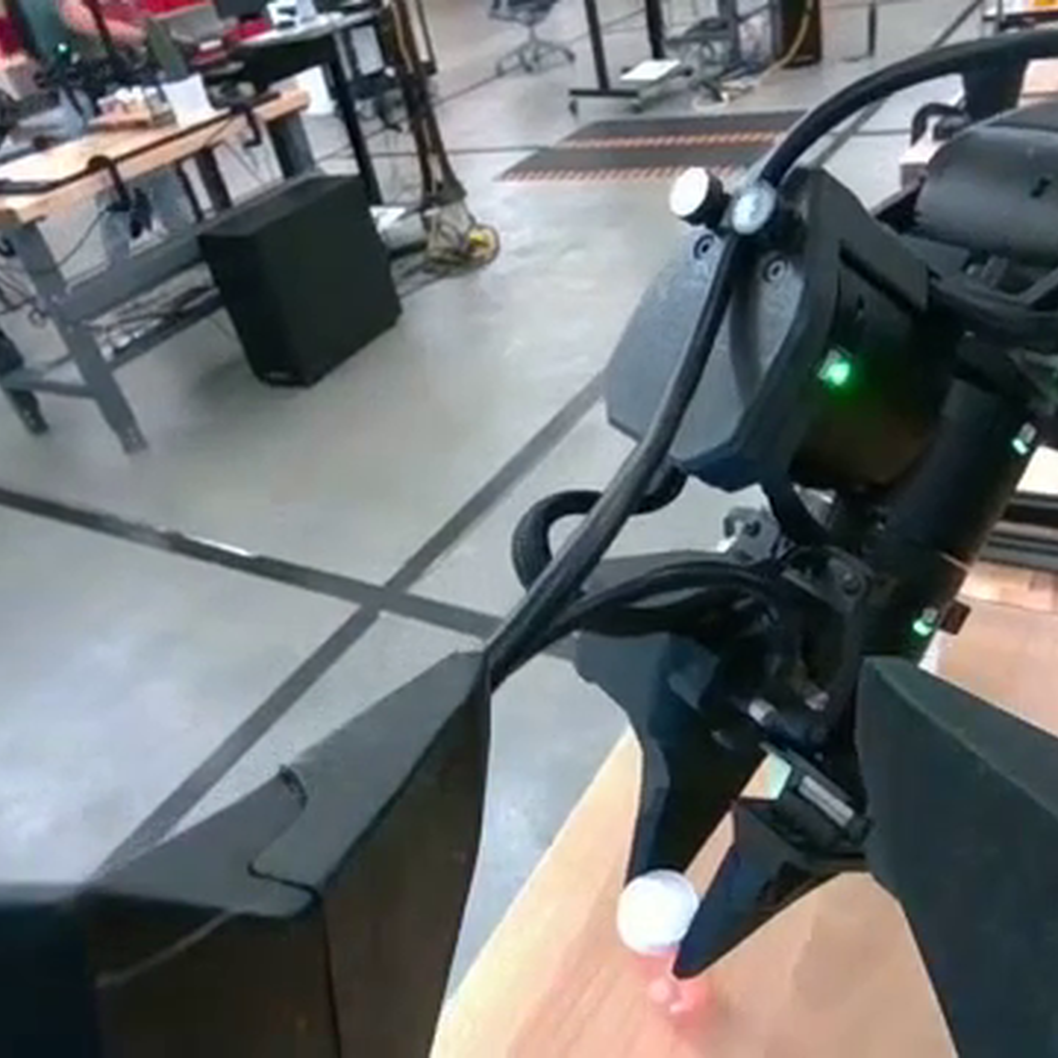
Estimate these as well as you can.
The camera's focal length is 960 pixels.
Test: the white cap at pixel (653, 915) width greater than 13 mm? Return a boolean. True
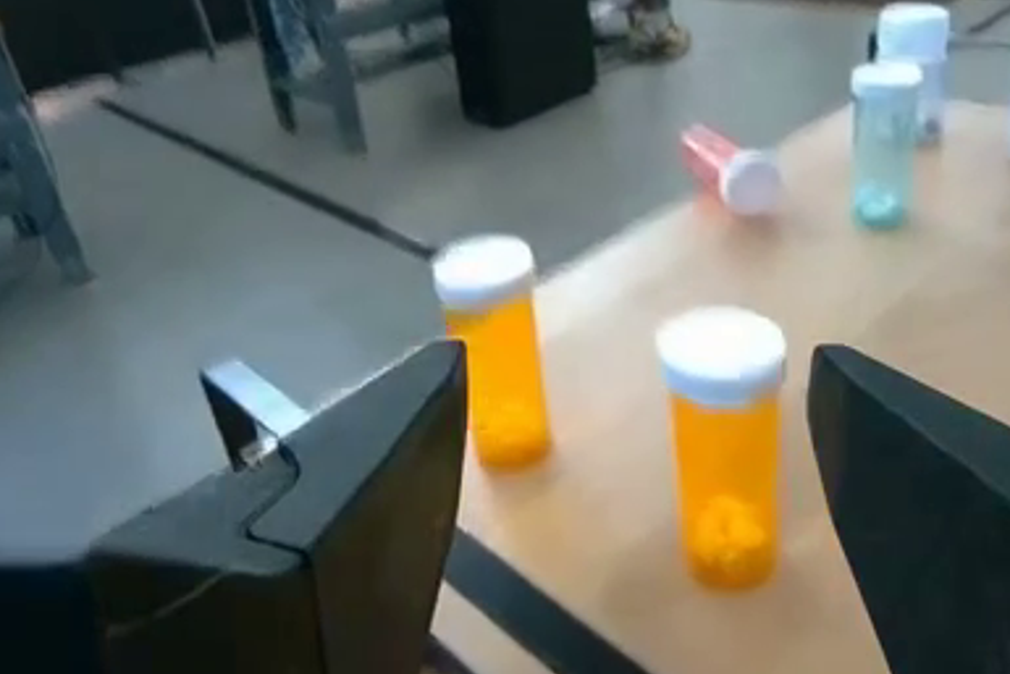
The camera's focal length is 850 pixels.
Test: the small orange bottle at pixel (720, 344) width greater than 9 mm? Return a boolean. True
